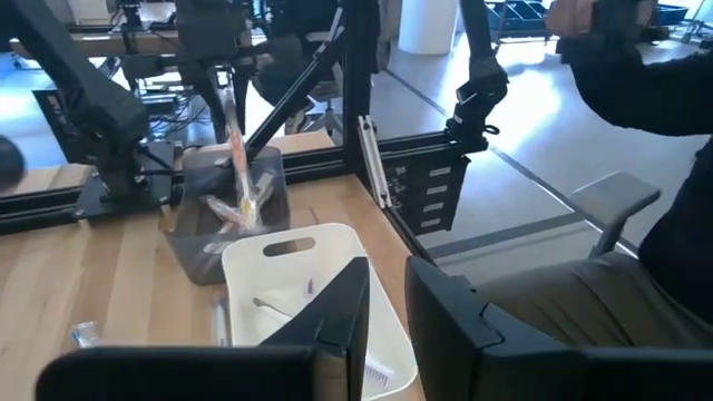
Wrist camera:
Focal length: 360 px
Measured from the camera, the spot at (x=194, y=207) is 50.8 cm away.
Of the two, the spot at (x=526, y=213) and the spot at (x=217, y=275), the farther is the spot at (x=526, y=213).
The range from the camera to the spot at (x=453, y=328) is 6.7 cm.
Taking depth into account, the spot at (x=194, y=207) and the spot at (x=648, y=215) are 234.1 cm apart.
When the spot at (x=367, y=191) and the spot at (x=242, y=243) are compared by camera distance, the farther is the spot at (x=367, y=191).
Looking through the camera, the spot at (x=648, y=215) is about 196.6 cm away.
